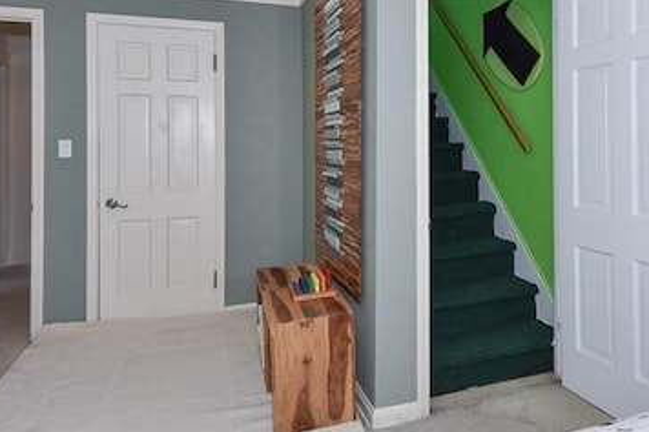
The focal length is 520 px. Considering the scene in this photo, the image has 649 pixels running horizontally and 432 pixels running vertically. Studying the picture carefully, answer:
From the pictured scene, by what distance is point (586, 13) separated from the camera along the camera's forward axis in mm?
2172

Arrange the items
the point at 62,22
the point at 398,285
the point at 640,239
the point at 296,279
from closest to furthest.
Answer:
the point at 640,239, the point at 398,285, the point at 296,279, the point at 62,22

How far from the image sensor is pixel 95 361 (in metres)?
3.26

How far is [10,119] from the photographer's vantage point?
5903mm

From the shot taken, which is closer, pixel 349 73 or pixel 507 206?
pixel 349 73

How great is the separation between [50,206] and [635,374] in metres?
3.52

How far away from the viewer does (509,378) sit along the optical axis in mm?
2718

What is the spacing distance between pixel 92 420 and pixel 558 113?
261 centimetres

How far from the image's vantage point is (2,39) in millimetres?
5600

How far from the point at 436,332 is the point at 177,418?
1322 millimetres

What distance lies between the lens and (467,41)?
3554 mm

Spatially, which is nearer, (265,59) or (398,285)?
(398,285)

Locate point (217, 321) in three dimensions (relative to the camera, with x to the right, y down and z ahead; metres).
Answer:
(-0.70, 0.70, 3.83)

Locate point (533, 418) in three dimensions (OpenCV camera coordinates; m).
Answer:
(0.96, 0.91, 2.39)

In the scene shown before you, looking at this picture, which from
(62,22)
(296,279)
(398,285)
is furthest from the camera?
(62,22)

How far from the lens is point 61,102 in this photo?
3628 mm

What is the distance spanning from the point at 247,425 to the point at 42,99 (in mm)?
2505

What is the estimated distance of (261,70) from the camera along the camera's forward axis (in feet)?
12.7

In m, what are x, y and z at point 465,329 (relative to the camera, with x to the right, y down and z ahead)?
(0.80, 0.62, 2.92)

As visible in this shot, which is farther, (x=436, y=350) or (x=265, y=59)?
(x=265, y=59)

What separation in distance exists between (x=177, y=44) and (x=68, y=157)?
1045 millimetres

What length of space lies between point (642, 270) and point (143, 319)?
3.14m

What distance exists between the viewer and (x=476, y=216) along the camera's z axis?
338 cm
